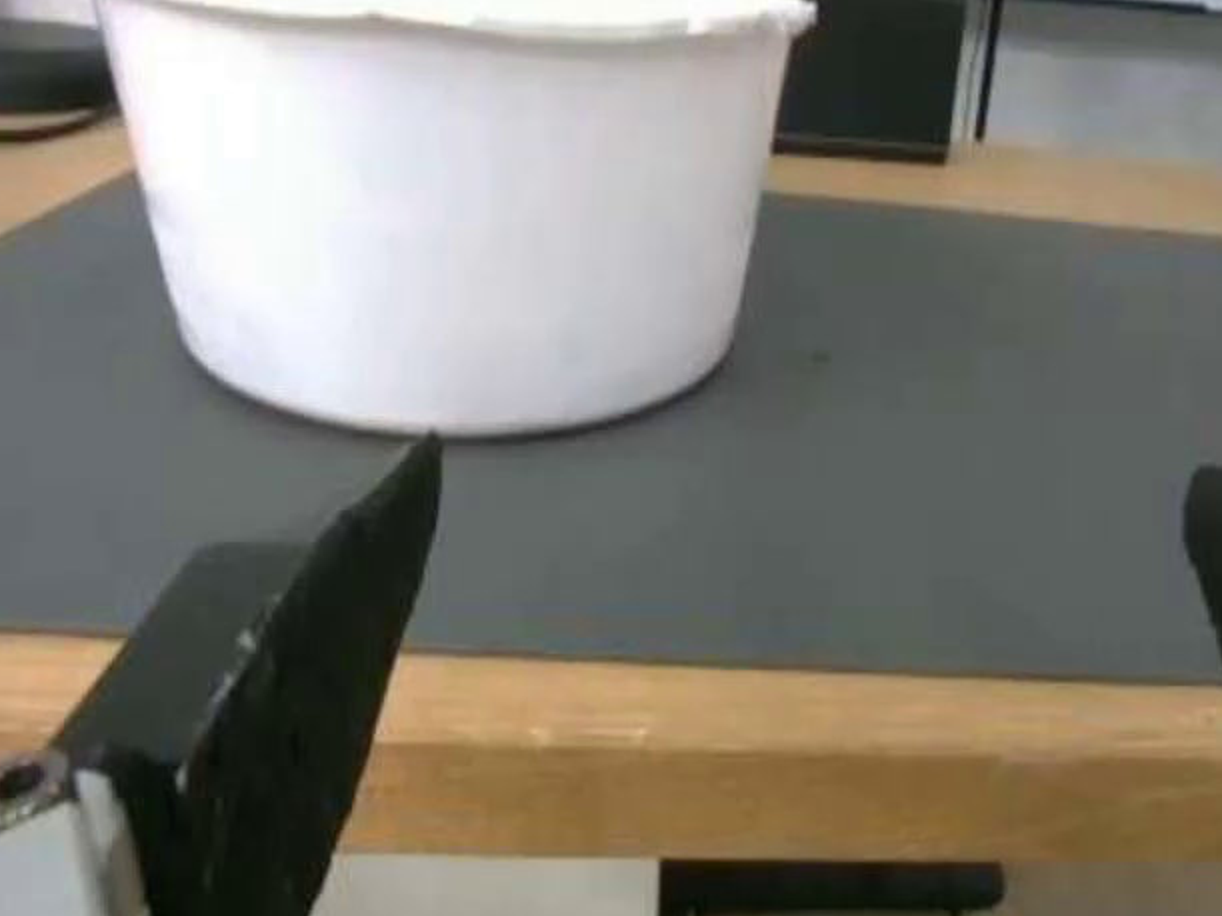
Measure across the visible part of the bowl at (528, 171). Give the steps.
Actual size ≈ 18.8 cm
Endpoints: (135, 171), (767, 171)
Size in the image = 767 - 135 = 632 px
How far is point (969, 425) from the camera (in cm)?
33.9
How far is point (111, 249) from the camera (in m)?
0.393
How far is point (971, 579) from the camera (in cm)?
26.3
